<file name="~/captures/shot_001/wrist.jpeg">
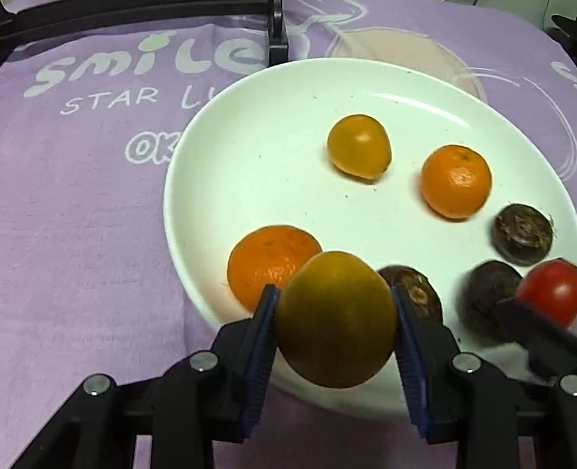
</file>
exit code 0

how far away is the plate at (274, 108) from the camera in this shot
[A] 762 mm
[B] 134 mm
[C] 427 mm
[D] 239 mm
[D] 239 mm
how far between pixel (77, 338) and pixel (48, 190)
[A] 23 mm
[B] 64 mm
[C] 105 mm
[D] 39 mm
[C] 105 mm
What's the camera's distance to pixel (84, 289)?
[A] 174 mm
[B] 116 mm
[A] 174 mm
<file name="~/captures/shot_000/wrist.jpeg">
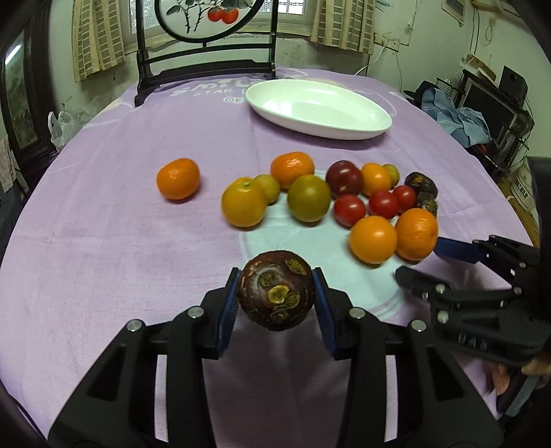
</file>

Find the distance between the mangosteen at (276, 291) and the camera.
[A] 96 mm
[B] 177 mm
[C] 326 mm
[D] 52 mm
[A] 96 mm
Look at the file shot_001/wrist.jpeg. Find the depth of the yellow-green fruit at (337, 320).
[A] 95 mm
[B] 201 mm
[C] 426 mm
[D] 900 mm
[A] 95 mm
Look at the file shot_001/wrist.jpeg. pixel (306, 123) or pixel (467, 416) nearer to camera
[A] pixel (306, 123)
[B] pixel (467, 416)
[B] pixel (467, 416)
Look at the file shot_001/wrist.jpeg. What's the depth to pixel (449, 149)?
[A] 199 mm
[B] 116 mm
[A] 199 mm
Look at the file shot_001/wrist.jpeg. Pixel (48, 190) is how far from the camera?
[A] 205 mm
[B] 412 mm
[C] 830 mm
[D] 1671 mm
[A] 205 mm
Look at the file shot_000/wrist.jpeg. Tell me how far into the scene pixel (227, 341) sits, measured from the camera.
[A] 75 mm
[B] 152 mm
[A] 75 mm
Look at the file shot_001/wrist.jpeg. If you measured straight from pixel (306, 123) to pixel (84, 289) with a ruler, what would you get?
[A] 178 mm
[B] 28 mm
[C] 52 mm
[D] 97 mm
[A] 178 mm
